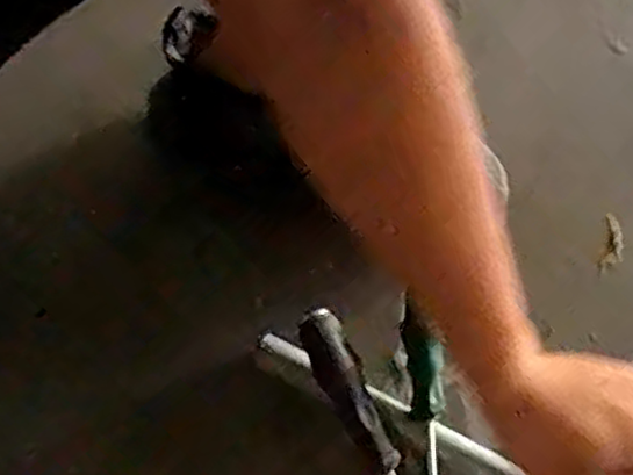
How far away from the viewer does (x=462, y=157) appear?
374 mm

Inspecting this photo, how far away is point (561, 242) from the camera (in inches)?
24.83

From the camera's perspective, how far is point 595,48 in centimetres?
71.1

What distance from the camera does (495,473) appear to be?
525 millimetres

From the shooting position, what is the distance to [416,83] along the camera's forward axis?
0.367 metres

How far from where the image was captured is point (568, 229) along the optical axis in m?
0.633

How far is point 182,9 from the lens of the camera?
598 mm

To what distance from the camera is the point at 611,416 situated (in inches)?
16.66

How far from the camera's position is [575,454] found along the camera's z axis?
415mm
